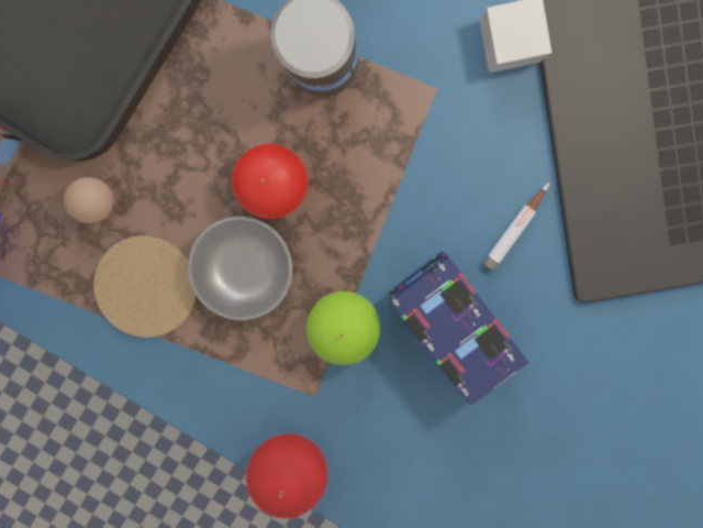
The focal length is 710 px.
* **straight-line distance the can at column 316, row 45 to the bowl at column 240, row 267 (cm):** 23.9
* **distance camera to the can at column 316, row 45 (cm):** 55.8
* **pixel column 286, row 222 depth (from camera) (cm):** 69.6
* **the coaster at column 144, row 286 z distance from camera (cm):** 70.4
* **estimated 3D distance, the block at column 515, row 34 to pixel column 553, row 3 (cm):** 6.7
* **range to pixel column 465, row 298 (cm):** 62.6
